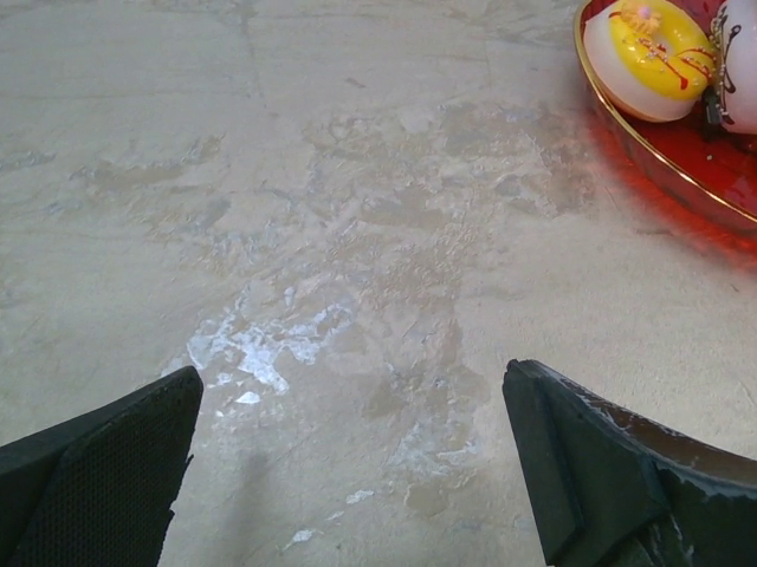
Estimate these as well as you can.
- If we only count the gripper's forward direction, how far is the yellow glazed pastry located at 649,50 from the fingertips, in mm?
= 160
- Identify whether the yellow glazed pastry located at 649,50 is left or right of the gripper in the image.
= right
